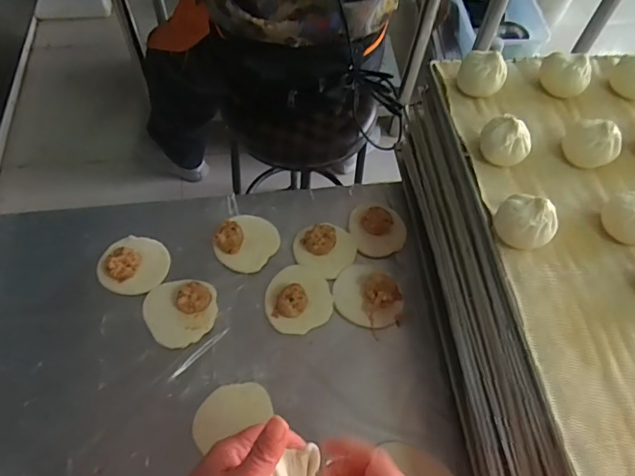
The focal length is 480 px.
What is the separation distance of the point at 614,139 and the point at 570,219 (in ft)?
0.319

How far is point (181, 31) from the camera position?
1041mm

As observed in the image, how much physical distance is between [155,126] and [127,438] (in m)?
1.175

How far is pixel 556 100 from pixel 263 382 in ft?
1.591

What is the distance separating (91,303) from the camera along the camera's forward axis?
0.606 metres

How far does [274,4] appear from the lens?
0.794 meters

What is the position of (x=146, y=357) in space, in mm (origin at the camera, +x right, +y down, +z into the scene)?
(-204, 142, 573)

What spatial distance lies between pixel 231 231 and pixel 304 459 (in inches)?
14.16

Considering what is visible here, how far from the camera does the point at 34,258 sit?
0.646 metres

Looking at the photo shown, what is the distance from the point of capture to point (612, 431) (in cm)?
38.0

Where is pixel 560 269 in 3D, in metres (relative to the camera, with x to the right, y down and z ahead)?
(0.232, 0.031, 0.459)

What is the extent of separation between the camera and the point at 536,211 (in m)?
0.438

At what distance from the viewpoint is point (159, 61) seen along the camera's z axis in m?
1.255

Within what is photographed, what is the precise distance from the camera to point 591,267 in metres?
0.464

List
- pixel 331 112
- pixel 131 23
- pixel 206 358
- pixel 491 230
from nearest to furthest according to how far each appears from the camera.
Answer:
pixel 491 230 < pixel 206 358 < pixel 331 112 < pixel 131 23

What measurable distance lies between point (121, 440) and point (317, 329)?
0.253 meters

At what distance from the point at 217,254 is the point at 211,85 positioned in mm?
517

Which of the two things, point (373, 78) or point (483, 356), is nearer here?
point (483, 356)

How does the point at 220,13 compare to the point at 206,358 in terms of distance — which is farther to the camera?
the point at 220,13

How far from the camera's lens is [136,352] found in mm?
575

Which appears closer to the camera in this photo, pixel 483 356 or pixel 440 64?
pixel 483 356

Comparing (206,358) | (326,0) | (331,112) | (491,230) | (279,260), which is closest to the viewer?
(491,230)

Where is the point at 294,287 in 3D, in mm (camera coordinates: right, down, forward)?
(-29, 62, 599)
